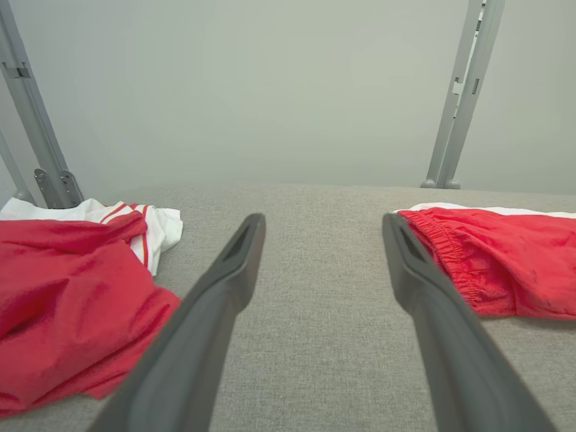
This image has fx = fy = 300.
Point column 293, row 75 sits 657 mm from the camera.
The camera sees point column 203, row 308 at a depth of 69 mm.
The z-distance from the camera to point column 164, row 311 is 228 mm.
The distance from the camera to point column 17, row 204 exceeds that to point column 146, row 303 by 57 mm.
The z-distance from the camera to point column 553, row 383 is 186 mm.
Judging by eye, point column 111, row 325 is 199 mm from the camera.
